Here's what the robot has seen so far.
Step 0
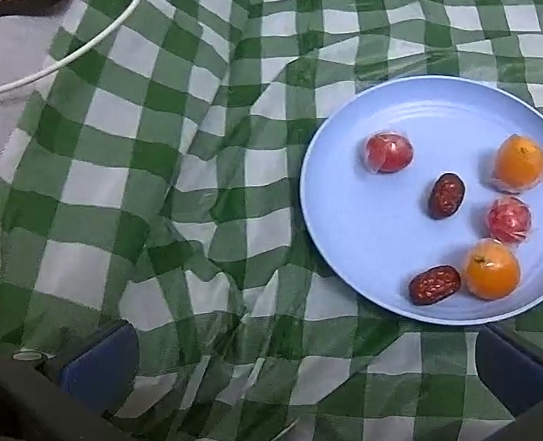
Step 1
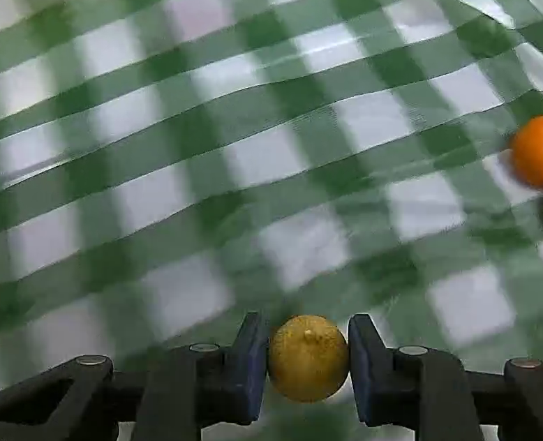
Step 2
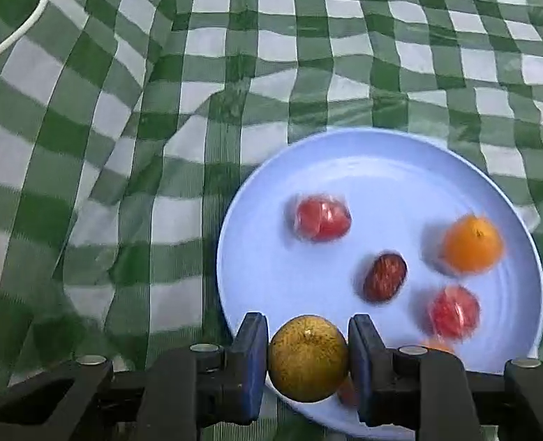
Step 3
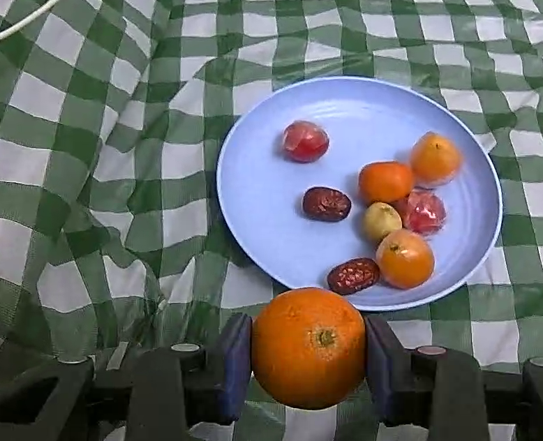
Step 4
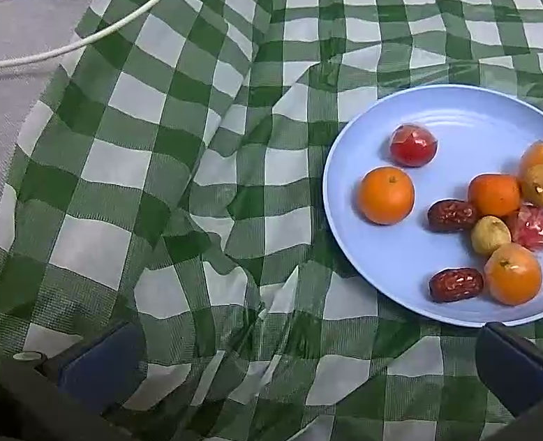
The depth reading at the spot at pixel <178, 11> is 350 millimetres.
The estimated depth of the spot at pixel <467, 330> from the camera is 290 millimetres.
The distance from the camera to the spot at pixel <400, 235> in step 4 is 333 millimetres.
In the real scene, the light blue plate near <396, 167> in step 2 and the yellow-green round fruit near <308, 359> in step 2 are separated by 242 millimetres, point to point.
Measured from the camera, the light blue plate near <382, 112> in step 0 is 383 millimetres away.
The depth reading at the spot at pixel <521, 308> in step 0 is 277 millimetres.
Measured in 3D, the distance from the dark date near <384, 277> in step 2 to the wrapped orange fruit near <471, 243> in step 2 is 58 millimetres.
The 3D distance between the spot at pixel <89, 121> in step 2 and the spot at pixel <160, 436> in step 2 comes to 245 millimetres.
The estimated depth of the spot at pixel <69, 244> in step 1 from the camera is 250 millimetres.
